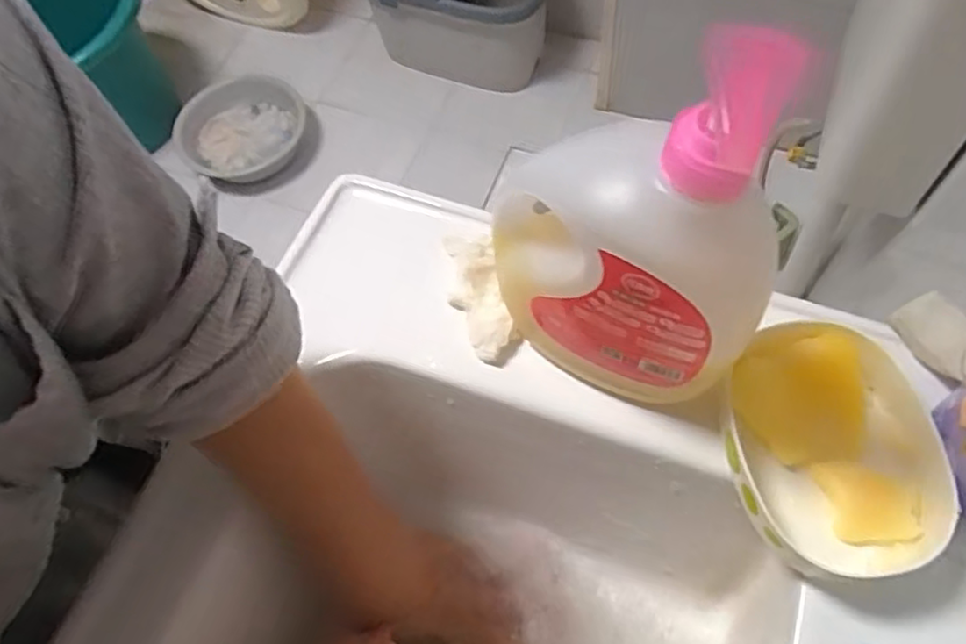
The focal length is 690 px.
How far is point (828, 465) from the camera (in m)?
0.36
